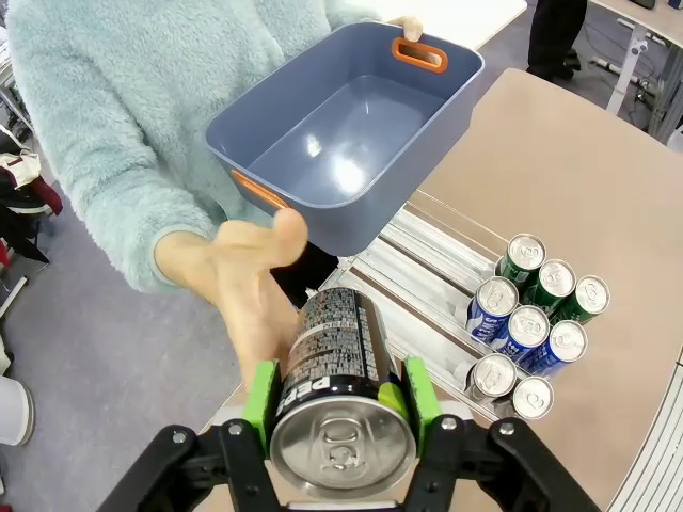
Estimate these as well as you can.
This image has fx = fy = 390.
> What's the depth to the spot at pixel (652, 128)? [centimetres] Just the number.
153.1
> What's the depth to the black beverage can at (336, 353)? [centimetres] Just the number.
13.3
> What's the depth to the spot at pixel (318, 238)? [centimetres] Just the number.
36.7
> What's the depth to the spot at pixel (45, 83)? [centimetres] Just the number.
29.2
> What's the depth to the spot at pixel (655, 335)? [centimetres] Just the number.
49.4
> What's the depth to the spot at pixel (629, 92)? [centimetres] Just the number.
189.1
